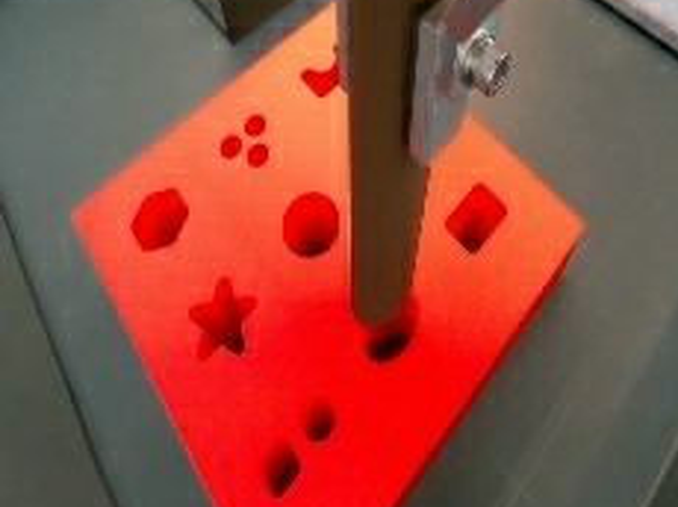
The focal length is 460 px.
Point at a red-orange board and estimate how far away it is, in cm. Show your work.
Location: (222, 252)
Edges: (163, 141), (449, 427)
Apparent span = sqrt((449 - 163)^2 + (427 - 141)^2) = 404 px
Physical span: about 22.8 cm
Distance = focal length * physical span / apparent span = 460 * 22.8 / 404 = 26.0 cm
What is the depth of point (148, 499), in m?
0.263
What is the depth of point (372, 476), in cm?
22.2
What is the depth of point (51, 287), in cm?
32.5
